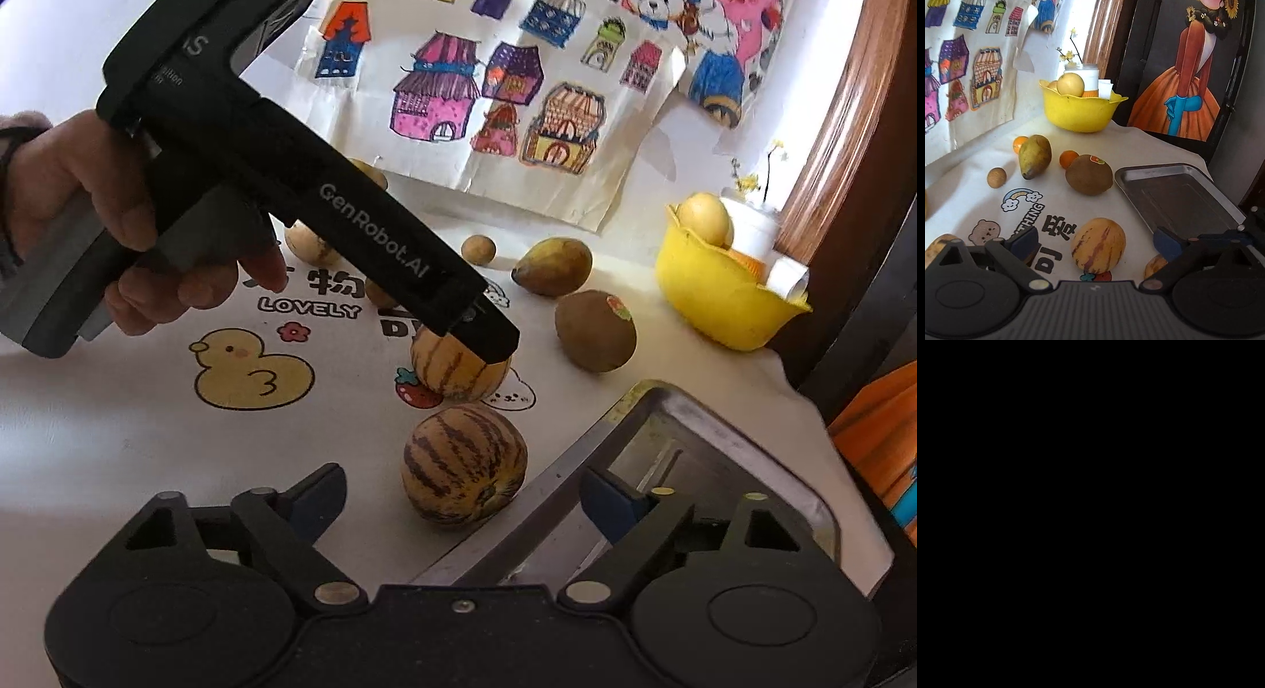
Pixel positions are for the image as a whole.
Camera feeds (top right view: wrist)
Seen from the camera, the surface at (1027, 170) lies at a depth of 10 inches.
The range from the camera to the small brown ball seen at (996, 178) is 9 inches.
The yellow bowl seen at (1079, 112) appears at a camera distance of 16 inches.
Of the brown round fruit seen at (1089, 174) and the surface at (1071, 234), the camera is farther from the brown round fruit seen at (1089, 174).
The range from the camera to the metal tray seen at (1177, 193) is 12 inches.
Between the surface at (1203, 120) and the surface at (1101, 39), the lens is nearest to the surface at (1101, 39).
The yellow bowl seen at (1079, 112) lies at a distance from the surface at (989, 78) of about 8 inches.
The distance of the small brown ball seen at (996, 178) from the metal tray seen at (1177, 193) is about 11 inches.
